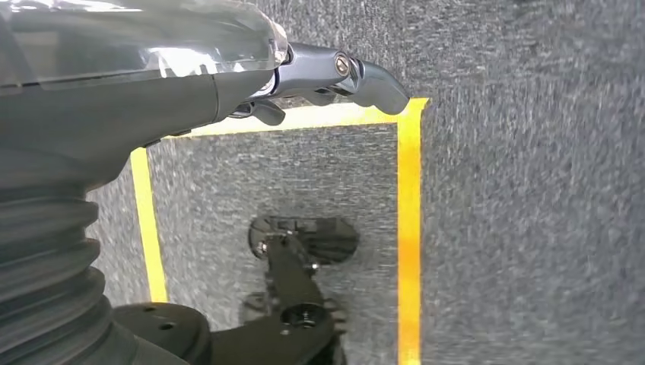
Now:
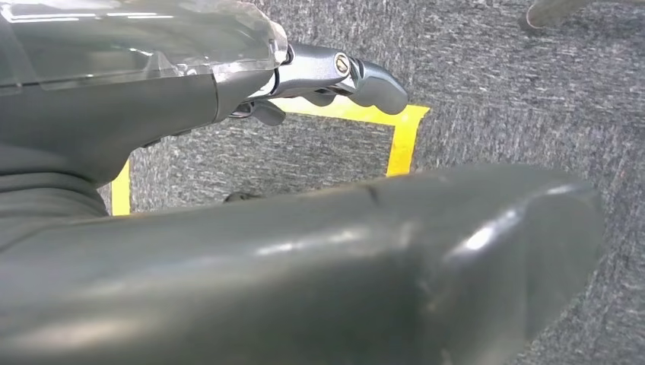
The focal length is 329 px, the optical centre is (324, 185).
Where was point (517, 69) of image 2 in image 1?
[513, 40]
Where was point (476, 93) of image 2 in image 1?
[474, 73]
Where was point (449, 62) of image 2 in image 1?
[440, 48]
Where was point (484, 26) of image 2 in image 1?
[468, 5]
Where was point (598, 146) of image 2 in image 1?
[625, 101]
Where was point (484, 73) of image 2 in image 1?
[478, 51]
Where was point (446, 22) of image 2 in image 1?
[427, 10]
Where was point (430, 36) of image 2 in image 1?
[415, 26]
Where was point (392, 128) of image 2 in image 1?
[395, 125]
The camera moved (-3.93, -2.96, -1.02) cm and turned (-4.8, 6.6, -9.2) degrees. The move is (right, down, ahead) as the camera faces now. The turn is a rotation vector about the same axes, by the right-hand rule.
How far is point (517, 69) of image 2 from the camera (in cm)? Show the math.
Match in image 1: (513, 40)
Lens distortion: small
With the camera's turn undone = (513, 40) rotated by (4.8, -6.6, 9.2) degrees = (493, 45)
Parallax in x = 493 − 517 = -24 px
Pixels from centre = 493 − 324 = 169 px
Depth = (focal length × move right − pixels from centre × move ahead) ÷ parallax = (329 × (-3.93) − 169 × (-1.02)) ÷ (-24) = (-1292.97 − (-172.38)) ÷ (-24) = -1120.59 ÷ (-24) = 46.7 cm
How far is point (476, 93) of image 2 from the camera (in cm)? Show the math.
Match in image 1: (474, 73)
Lens distortion: small
With the camera's turn undone = (474, 73) rotated by (4.8, -6.6, 9.2) degrees = (452, 70)
Parallax in x = 452 − 476 = -24 px
Pixels from centre = 452 − 324 = 128 px
Depth = (focal length × move right − pixels from centre × move ahead) ÷ parallax = (329 × (-3.93) − 128 × (-1.02)) ÷ (-24) = (-1292.97 − (-130.56)) ÷ (-24) = -1162.41 ÷ (-24) = 48.4 cm
